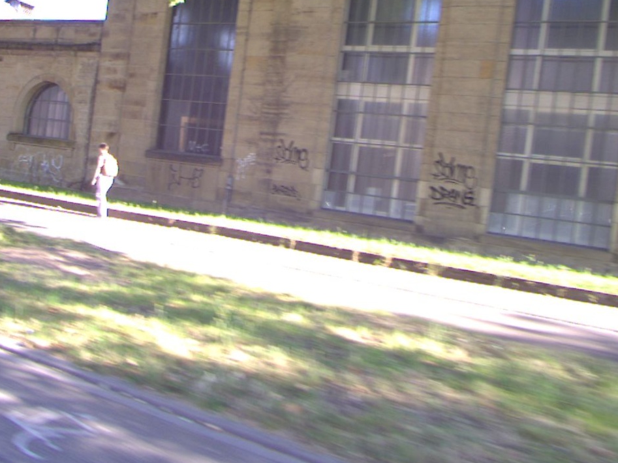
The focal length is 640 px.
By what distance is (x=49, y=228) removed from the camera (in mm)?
12165

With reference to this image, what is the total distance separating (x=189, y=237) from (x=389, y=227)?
5063mm

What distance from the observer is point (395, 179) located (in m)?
16.3

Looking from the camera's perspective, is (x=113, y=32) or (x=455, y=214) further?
(x=113, y=32)

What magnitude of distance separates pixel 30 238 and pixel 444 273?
7283 millimetres

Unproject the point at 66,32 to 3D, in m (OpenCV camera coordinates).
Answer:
(-7.99, -6.32, 20.14)

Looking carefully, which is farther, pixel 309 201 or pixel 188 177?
pixel 188 177

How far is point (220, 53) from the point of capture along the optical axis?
1818cm

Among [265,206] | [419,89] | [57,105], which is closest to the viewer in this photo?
[419,89]

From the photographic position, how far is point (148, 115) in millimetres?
18826

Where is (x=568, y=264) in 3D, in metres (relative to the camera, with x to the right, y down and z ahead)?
(5.45, 0.64, 14.54)

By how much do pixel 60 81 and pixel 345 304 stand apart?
1584cm

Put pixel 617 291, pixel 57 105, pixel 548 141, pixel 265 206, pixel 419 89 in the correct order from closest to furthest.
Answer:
pixel 617 291 < pixel 548 141 < pixel 419 89 < pixel 265 206 < pixel 57 105

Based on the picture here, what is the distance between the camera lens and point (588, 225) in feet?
48.5

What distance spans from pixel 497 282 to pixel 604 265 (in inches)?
145

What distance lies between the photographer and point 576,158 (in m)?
14.8

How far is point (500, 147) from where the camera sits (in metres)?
15.5

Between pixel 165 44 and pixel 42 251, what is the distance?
1151 centimetres

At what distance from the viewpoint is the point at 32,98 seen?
21.1m

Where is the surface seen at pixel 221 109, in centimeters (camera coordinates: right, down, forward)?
(-253, -339, 1823)

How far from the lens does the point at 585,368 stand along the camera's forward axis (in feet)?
22.8

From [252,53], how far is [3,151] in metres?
9.96

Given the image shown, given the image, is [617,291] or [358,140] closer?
[617,291]
